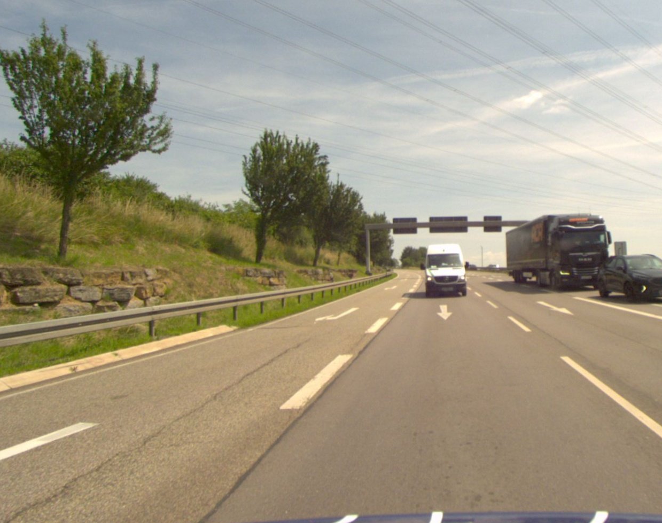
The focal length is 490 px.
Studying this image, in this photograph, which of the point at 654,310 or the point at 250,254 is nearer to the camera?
the point at 654,310

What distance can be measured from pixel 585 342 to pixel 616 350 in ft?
3.58

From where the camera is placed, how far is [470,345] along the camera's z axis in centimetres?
920

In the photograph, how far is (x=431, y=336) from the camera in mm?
10862

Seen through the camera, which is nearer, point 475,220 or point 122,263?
point 122,263

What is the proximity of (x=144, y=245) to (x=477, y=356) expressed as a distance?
1426 cm

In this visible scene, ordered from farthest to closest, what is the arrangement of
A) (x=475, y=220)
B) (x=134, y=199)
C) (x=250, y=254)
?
(x=475, y=220) > (x=250, y=254) > (x=134, y=199)

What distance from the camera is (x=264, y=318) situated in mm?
16333

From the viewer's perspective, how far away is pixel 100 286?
44.8 feet

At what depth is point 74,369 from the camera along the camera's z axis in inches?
361

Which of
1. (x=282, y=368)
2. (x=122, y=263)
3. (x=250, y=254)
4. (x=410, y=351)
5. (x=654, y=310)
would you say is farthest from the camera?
(x=250, y=254)

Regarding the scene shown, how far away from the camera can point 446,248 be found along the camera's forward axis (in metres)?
24.4

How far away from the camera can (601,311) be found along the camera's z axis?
43.8ft

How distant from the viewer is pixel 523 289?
25.3 metres

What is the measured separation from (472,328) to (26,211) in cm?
1252

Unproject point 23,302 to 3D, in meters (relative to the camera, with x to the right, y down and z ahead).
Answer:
(-6.19, 0.89, 11.98)

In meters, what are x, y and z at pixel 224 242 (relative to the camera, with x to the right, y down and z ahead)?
(-4.76, -0.88, 25.39)

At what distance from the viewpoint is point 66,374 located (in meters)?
9.24

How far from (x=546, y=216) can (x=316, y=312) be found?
13781mm

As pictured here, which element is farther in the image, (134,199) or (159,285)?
(134,199)

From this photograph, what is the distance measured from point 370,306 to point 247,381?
41.5 feet

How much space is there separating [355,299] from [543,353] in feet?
55.6

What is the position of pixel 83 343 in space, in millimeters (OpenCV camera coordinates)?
(-5090, 1793, 11988)
